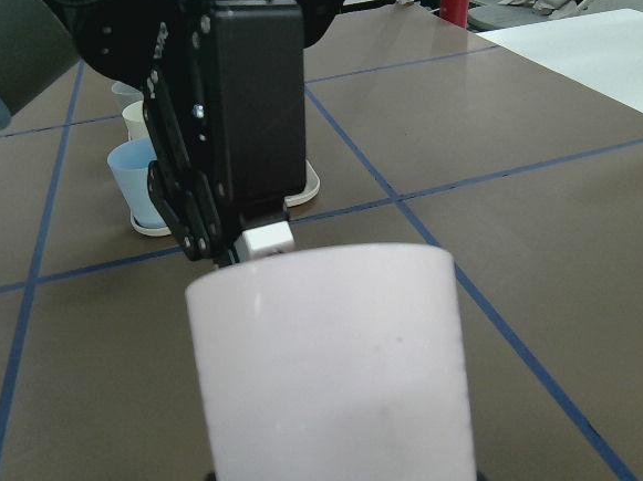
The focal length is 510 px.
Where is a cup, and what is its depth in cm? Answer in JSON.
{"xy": [332, 370], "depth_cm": 11.9}
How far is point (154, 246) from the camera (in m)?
0.547
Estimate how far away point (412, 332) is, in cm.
12.6
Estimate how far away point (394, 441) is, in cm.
12.0
